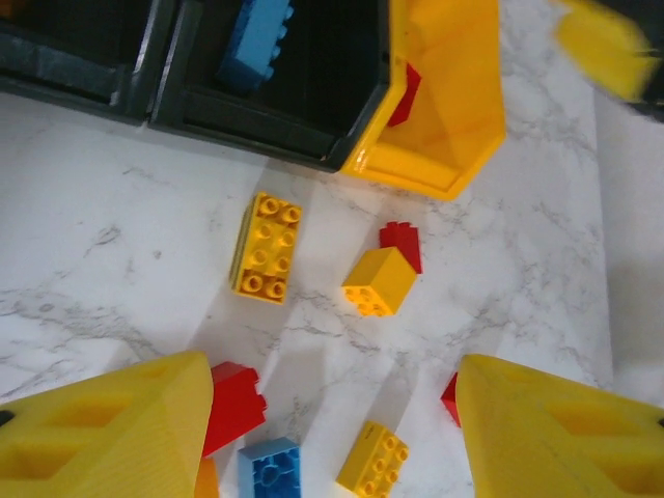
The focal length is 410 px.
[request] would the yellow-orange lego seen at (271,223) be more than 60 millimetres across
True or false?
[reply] False.
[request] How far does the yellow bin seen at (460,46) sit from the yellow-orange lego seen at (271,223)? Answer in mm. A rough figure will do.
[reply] 230
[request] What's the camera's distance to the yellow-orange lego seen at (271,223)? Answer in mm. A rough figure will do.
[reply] 248
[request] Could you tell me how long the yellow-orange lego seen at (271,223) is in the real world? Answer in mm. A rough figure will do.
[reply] 62
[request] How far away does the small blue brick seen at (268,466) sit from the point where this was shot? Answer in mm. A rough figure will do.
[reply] 236
